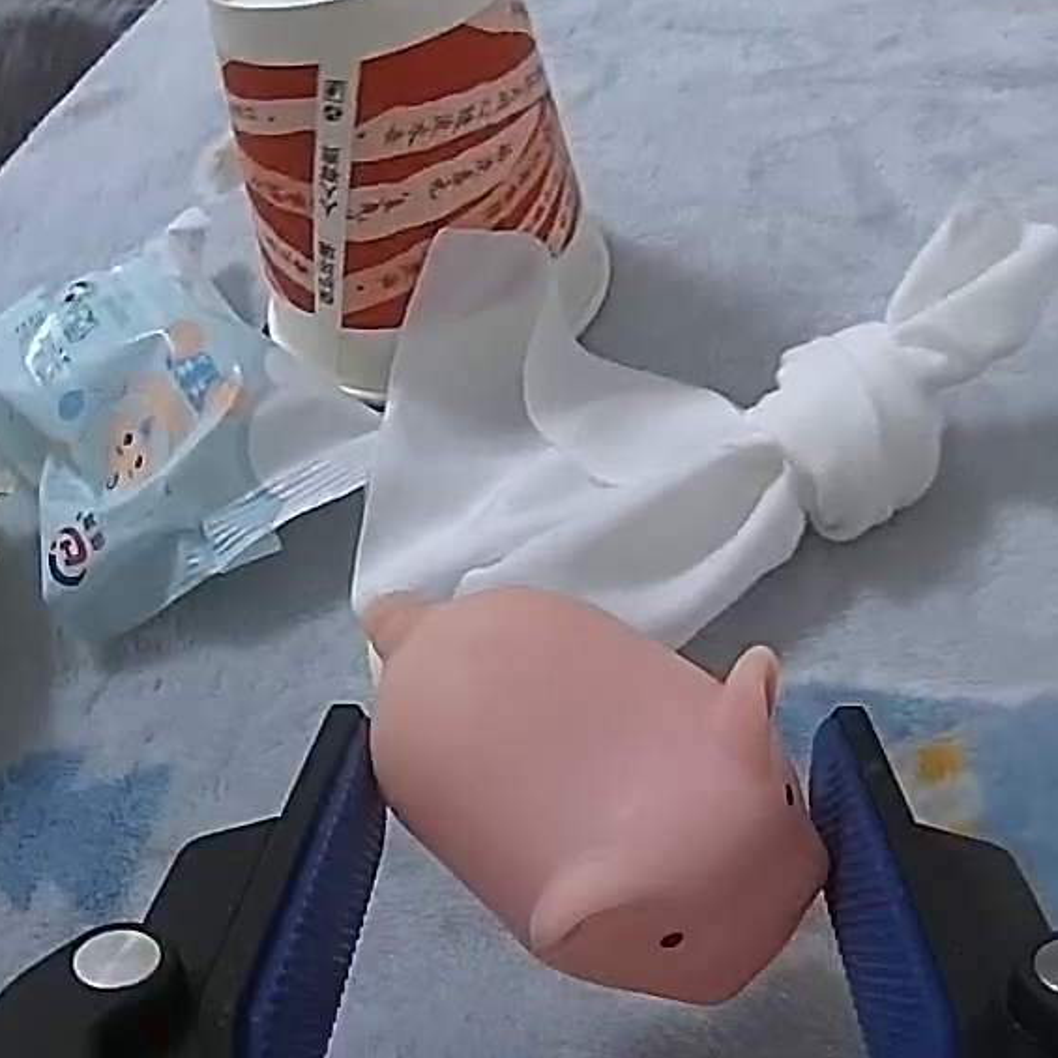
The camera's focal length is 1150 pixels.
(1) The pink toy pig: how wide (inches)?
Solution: Somewhere near 1.8 inches.
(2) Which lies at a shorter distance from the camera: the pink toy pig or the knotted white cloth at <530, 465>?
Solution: the pink toy pig
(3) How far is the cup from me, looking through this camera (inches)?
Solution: Looks like 6.9 inches.
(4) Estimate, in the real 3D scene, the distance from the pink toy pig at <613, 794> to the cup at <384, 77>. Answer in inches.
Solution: My estimate is 4.8 inches.
